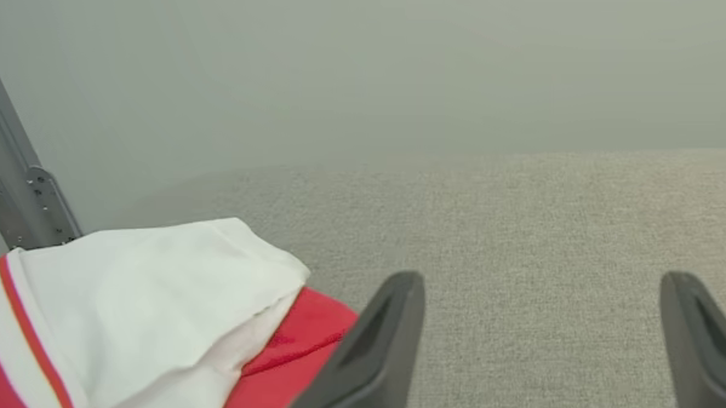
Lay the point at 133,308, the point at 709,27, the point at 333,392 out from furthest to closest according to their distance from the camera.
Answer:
the point at 709,27 > the point at 133,308 > the point at 333,392

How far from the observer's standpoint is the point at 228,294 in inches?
10.90

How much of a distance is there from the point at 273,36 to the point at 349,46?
0.298 feet

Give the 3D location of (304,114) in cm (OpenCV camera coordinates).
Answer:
(-6.9, -11.4, 82.0)

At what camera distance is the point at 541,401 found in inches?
8.92

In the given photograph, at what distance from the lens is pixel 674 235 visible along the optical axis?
30.6 centimetres

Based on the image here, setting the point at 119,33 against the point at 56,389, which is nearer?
the point at 56,389

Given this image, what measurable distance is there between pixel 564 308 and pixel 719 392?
0.688 feet

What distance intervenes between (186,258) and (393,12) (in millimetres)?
521

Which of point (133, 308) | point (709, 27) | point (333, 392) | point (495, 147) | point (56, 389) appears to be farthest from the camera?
point (495, 147)

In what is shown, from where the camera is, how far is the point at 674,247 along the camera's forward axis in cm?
29.6

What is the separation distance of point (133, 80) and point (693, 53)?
699 millimetres

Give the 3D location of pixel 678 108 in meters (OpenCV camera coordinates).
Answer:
(0.403, -0.130, 0.708)

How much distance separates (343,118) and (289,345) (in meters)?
0.567

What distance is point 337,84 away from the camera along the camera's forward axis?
791mm

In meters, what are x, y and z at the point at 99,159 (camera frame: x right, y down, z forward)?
(-0.342, -0.057, 0.912)

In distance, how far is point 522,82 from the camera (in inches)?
29.10

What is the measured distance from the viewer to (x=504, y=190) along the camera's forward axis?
15.56 inches

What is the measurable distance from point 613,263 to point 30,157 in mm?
856

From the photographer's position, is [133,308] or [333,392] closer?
[333,392]

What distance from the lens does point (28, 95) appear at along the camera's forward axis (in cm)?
88.2

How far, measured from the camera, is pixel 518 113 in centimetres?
75.9

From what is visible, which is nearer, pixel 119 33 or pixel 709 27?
pixel 709 27
